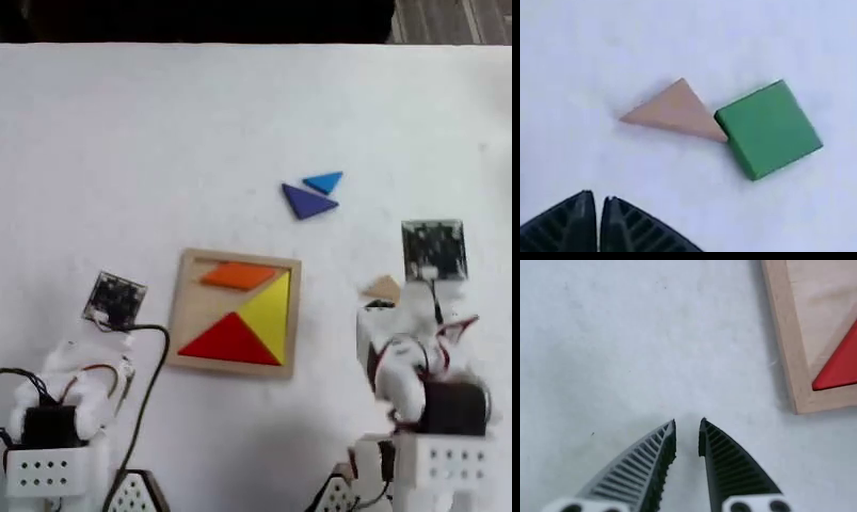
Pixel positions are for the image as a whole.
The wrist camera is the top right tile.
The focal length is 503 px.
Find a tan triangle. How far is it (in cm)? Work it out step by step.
Location: (676, 110)
Edge pixels: (672, 131), (683, 79)
Size in pixels = sqrt((683 - 672)^2 + (131 - 79)^2) = 53 px
Real size ≈ 2.4 cm
Depth = focal length * real size / size in pixels = 503 * 2.4 / 53 = 22.8 cm
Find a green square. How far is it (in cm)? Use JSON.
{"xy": [769, 130], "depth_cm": 22.2}
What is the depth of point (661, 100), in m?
0.224
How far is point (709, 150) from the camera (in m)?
0.226
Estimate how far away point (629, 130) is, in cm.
22.7
